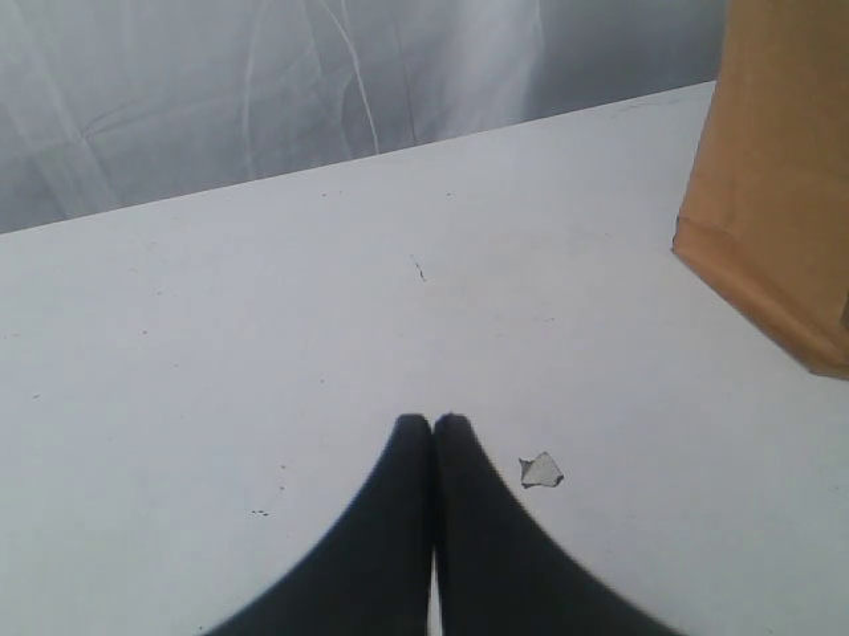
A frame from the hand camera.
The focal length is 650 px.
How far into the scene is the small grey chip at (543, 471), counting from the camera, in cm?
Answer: 33 cm
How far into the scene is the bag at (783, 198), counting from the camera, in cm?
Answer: 34 cm
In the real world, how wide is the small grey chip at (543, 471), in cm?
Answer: 2 cm
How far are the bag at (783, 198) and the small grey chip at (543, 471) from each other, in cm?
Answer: 19 cm
